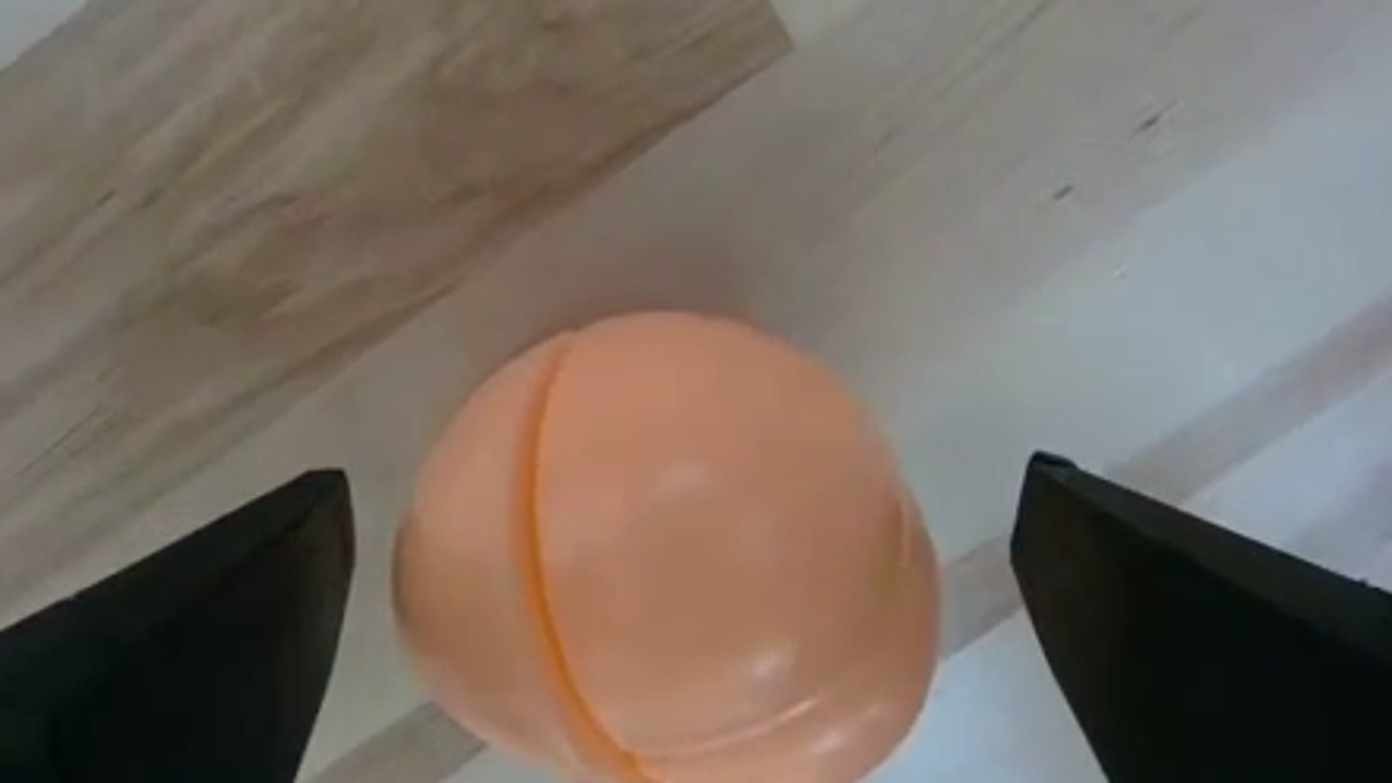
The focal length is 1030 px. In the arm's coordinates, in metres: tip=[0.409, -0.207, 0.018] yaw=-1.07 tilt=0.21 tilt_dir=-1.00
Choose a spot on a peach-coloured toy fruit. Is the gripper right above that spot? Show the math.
Peach-coloured toy fruit: pixel (667, 557)
Spot straight below the gripper: (675, 510)
Error right in the picture ≈ -0.008 m
Error up in the picture ≈ 0.008 m, after correcting for the viewing angle (in raw pixels, the point is below the landing spot)
Picture right, in the arm's axes = (cos(yaw), sin(yaw)) = (cos(-1.07), sin(-1.07)) = (0.480, -0.877)
Picture up, in the arm's axes = (-sin(yaw), cos(yaw)) = (0.877, 0.480)
Move = error right * picture right + error up * picture up = -0.008 * (0.480, -0.877) + 0.008 * (0.877, 0.480) = (0.003, 0.011) m
New position = tip + move = (0.409, -0.207) + (0.003, 0.011) = (0.412, -0.196) m
Distance to move = sqrt(0.003^2 + 0.011^2) = 0.011 m
Lined up (within 0.02 m)? 0.011 < 0.02, so yes
